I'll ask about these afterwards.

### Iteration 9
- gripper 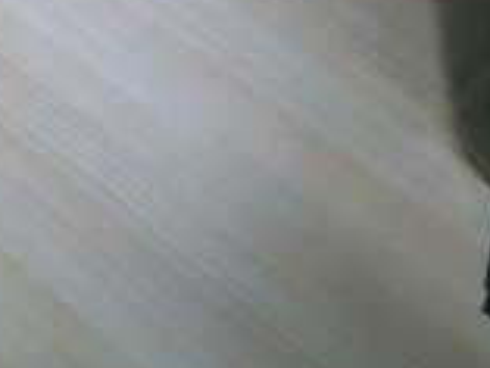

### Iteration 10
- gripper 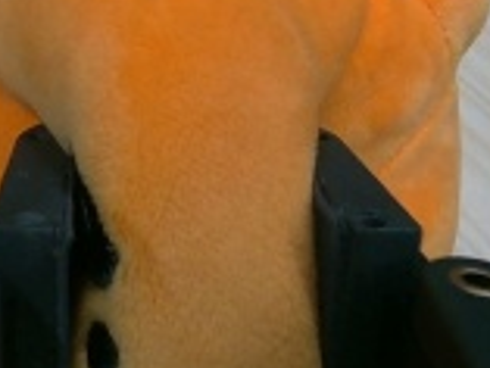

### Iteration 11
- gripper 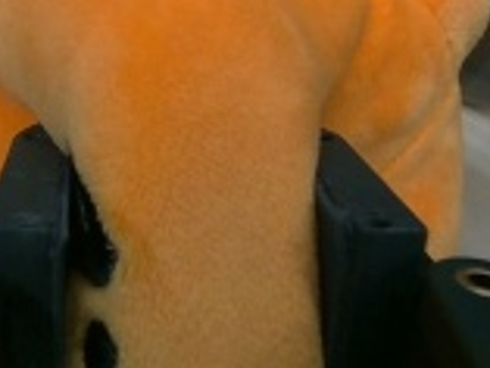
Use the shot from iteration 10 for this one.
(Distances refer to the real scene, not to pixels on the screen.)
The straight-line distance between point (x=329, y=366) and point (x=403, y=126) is 5 centimeters.
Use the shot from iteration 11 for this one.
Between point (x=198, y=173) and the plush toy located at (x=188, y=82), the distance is 1 centimeter.
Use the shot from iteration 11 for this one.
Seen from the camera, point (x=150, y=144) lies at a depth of 8 centimeters.
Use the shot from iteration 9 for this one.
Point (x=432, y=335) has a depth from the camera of 18 centimeters.
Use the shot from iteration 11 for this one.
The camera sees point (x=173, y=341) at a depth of 8 centimeters.
